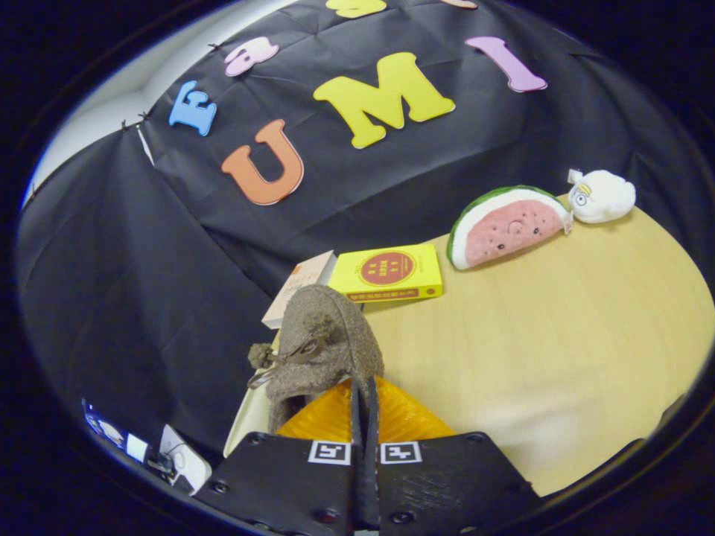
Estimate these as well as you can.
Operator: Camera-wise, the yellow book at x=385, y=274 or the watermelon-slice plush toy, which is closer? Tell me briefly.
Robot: The watermelon-slice plush toy is the nearer one.
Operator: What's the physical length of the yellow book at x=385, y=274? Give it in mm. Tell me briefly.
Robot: around 258 mm
